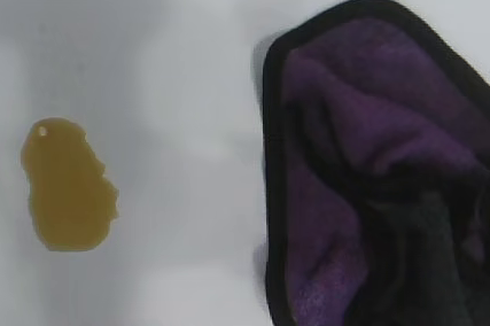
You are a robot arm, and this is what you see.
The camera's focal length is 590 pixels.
The stain located at (72, 202) sits 0.310 metres from the camera.
Based on the photo, the length of the stain located at (72, 202) is estimated at 0.070 metres.
